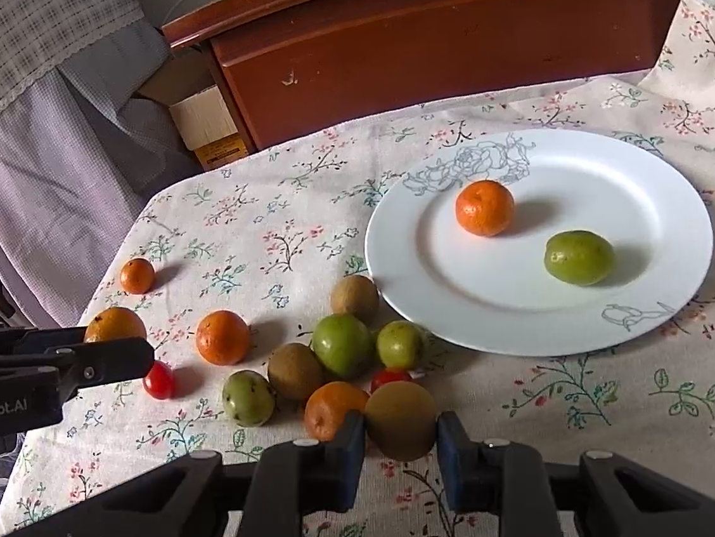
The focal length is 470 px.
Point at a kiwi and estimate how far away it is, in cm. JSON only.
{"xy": [400, 419], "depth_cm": 13.7}
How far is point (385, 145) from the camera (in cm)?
37.8
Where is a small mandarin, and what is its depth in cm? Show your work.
Position in the image: (483, 207)
Opposite edges: (454, 208), (515, 208)
Span in pixels = 515 − 454 = 61 px
Physical span ≈ 3.5 cm
Distance = focal length × physical span / span in pixels = 470 × 3.5 / 61 = 27.0 cm
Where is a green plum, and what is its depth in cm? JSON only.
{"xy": [579, 258], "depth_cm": 21.6}
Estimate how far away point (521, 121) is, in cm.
36.7
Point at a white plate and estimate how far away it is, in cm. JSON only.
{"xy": [676, 289], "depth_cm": 20.2}
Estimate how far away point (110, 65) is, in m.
0.475
